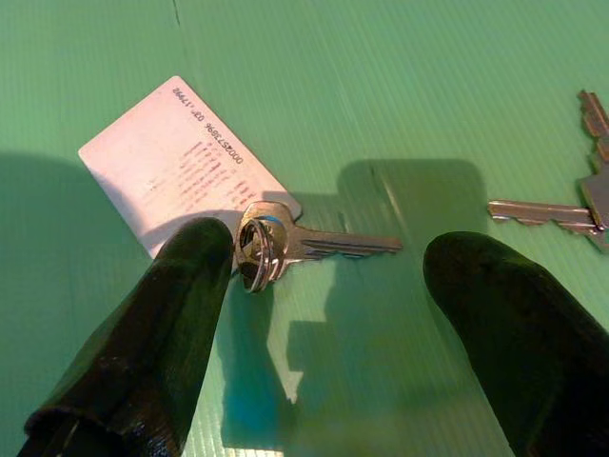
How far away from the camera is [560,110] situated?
0.403 feet

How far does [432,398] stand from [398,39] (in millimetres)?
118

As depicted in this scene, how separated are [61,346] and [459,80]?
154mm

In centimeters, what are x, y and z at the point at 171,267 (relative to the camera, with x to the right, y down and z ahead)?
(-2.5, 0.8, 7.3)

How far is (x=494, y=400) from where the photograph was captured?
7.8cm

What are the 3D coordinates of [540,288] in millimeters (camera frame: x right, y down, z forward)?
(42, 11, 68)

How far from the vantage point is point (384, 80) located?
134 millimetres

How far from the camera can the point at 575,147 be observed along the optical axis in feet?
0.389

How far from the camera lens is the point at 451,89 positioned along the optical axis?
130mm

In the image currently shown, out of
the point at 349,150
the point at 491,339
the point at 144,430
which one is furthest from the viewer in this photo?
the point at 349,150

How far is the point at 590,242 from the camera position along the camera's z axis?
0.360 feet

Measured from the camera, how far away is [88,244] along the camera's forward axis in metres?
0.126

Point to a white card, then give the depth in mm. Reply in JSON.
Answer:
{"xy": [181, 162], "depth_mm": 130}

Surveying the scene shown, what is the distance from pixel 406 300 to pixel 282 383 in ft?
0.136

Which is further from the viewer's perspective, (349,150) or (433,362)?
(349,150)

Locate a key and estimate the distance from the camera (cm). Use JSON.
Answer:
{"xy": [304, 243], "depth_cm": 11.3}

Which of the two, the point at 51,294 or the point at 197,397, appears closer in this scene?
the point at 197,397

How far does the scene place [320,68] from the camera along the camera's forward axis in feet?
0.453
